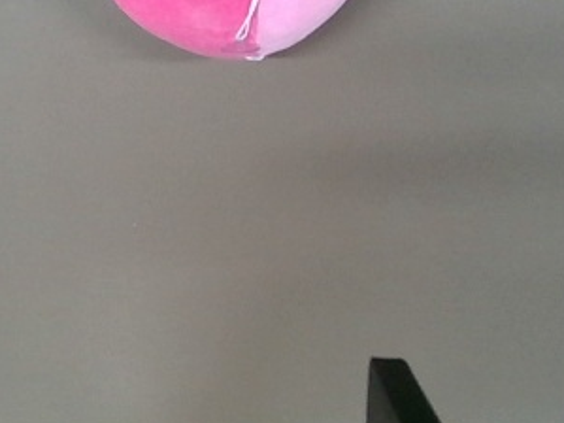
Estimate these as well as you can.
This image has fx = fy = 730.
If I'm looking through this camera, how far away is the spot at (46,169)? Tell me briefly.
Relative to the camera, the spot at (46,169) sits at a depth of 61.8 centimeters.

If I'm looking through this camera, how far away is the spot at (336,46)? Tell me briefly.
Relative to the camera, the spot at (336,46) sits at a depth of 60.3 centimeters.

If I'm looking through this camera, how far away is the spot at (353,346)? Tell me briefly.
Relative to the camera, the spot at (353,346) sits at a depth of 69.7 centimeters.

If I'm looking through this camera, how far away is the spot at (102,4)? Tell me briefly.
Relative to the camera, the spot at (102,4) sits at a depth of 57.5 centimeters.

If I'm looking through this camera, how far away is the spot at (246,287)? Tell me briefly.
Relative to the camera, the spot at (246,287) sits at a depth of 67.0 centimeters.

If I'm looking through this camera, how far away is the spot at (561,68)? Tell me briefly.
Relative to the camera, the spot at (561,68) sits at a depth of 62.3 centimeters.

